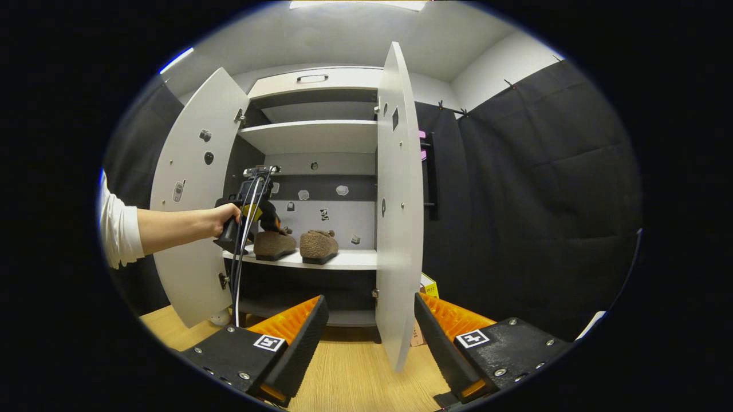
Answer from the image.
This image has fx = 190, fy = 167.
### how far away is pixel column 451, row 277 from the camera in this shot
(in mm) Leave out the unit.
871

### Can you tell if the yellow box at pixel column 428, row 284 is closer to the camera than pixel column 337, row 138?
yep

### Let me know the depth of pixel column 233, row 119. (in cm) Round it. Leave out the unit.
38

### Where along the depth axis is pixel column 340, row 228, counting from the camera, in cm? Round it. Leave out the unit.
77

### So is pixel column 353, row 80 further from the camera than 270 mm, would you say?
yep

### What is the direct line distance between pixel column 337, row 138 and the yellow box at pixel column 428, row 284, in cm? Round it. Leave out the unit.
63

